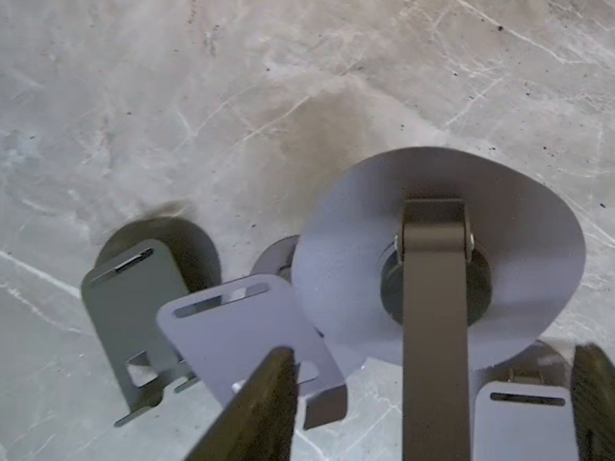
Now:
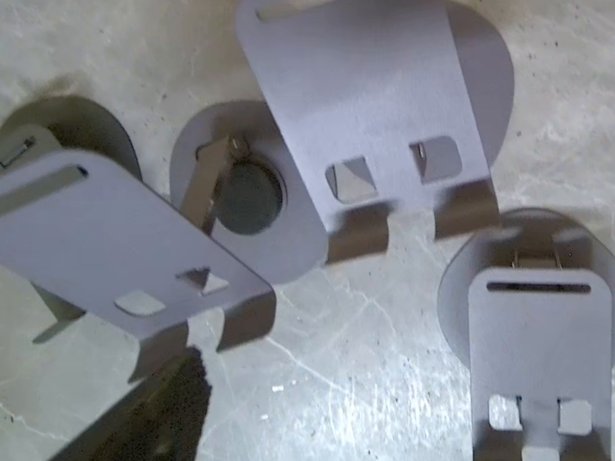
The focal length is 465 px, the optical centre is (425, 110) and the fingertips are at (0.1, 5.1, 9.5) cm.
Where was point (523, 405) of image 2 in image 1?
out of view
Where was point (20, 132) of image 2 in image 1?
[141, 244]
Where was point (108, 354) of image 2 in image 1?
[157, 446]
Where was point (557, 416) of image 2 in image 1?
out of view
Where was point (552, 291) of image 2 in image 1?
[537, 403]
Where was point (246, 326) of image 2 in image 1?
[323, 413]
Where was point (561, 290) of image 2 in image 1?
[543, 402]
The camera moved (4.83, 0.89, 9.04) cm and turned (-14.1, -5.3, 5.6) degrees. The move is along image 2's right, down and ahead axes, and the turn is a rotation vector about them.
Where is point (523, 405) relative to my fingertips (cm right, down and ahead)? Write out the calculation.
Same point in image 1: out of view, so can't triangulate
Depth: about 20.0 cm
Right of the camera: about 4.2 cm
Down from the camera: about 11.9 cm
Offset = (right, down, depth) - fingertips = (4.2, 11.9, 20.0) - (0.1, 5.1, 9.5) = (4.1, 6.8, 10.5) cm
Between the fingers? no
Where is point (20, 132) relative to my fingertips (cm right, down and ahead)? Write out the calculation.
Same point in image 1: (141, 244)
Lens distortion: small
Corrected for the turn = (141, 244) rotated by (14.1, 5.3, -5.6) degrees = (215, 145)
Parallax in x = 215 - 20 = 195 px
Pixels from centre = 215 - 425 = -210 px
Depth = (focal length * move right - pixels from centre * move ahead) / parallax = (465 * 4.83 - (-210) * 9.04) / 195 = (2245.95 - (-1898.4)) / 195 = 4144.35 / 195 = 21.3 cm
Right of the camera = (x - centre x) * depth / focal length = (20 - 425) * 21.3 / 465 = -18.6 cm
Down from the camera = (y - centre y) * depth / focal length = (132 - 110) * 21.3 / 465 = 1.0 cm
Offset = (right, down, depth) - fingertips = (-18.6, 1.0, 21.3) - (0.1, 5.1, 9.5) = (-18.7, -4.1, 11.8) cm
Between the fingers? no
